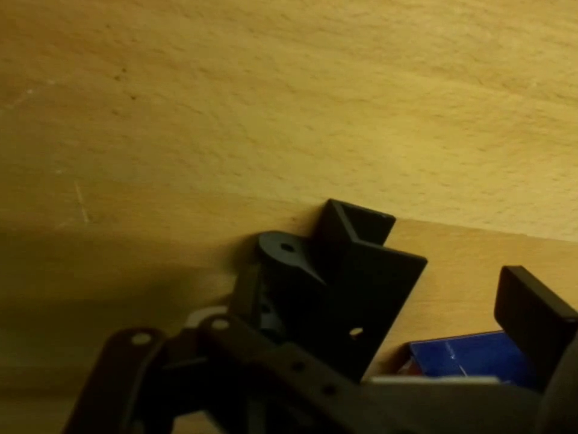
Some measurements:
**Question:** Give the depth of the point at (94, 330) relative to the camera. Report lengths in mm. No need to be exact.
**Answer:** approximately 195 mm

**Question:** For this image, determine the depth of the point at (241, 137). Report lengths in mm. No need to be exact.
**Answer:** approximately 163 mm

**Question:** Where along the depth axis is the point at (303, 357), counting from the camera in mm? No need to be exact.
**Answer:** approximately 93 mm

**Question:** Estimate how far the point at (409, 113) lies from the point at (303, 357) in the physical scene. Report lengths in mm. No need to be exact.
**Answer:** approximately 110 mm

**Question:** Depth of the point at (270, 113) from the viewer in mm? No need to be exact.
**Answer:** approximately 160 mm

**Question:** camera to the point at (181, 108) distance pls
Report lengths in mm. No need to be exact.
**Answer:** approximately 155 mm

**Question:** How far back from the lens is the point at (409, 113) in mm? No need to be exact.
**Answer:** approximately 167 mm

